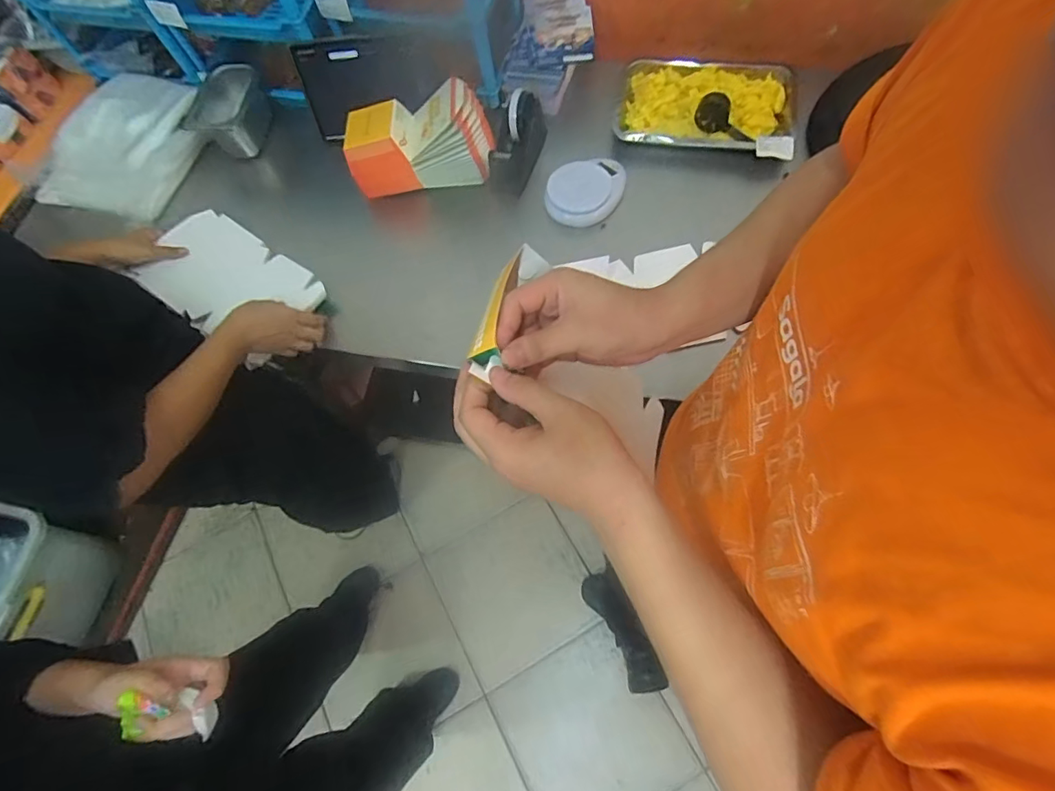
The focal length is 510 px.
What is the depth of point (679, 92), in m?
0.889
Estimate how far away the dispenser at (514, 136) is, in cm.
89.8
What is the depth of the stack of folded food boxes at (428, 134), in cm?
88.7
